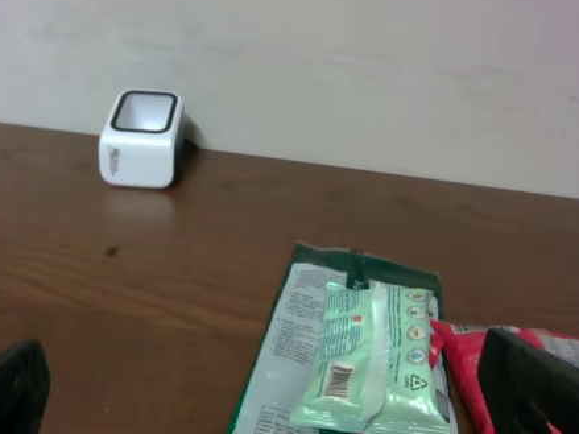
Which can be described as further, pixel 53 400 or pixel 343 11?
pixel 343 11

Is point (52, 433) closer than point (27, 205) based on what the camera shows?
Yes

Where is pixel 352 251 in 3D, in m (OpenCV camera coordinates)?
(0.062, 0.034, 0.435)

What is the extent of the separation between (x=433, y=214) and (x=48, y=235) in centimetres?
42.9

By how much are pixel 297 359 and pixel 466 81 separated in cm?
42.6

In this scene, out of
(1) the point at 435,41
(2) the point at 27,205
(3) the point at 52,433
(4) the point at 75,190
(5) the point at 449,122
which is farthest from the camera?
(5) the point at 449,122

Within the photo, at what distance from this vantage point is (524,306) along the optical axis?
39.8 centimetres

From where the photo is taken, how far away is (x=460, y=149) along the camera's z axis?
0.595 m

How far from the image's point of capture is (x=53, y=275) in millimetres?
358

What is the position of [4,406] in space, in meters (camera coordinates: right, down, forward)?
(-0.053, 0.035, 0.075)

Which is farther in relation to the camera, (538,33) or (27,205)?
(538,33)

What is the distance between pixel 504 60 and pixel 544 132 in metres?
0.113

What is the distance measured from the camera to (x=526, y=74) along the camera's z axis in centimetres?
54.0

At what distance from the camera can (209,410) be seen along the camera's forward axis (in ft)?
0.881

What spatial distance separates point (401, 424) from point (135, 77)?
0.543 m

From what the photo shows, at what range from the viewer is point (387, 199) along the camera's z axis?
21.61 inches

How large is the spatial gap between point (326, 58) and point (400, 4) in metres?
0.104

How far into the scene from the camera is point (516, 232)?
0.512m

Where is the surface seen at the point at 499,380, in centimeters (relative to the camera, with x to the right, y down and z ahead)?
(4.4, 3.4, 9.3)

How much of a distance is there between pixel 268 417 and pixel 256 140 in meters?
0.430

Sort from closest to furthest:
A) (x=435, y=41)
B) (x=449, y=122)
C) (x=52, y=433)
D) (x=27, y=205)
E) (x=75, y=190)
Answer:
(x=52, y=433), (x=27, y=205), (x=75, y=190), (x=435, y=41), (x=449, y=122)

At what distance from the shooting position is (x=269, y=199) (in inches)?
20.33

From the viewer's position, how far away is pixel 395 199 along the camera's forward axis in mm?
551
